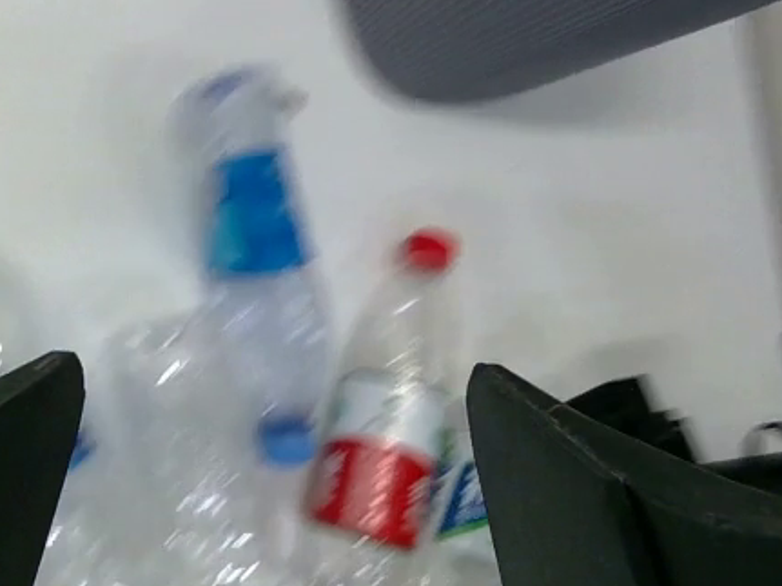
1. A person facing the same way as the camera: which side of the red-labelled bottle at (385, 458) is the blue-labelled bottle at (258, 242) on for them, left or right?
left
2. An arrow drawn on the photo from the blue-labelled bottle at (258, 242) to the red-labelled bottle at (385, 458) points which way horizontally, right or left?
right
